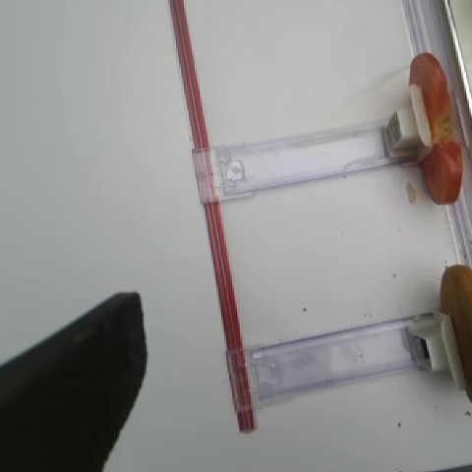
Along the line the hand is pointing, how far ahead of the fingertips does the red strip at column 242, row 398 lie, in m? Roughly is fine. About 0.15 m, forward only.
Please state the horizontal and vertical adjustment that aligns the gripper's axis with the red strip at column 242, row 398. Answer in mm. The sideways and vertical offset from the gripper's axis to the red strip at column 242, row 398 is 43 mm left and 162 mm down.
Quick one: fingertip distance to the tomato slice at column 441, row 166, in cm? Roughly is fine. Roughly 19 cm.
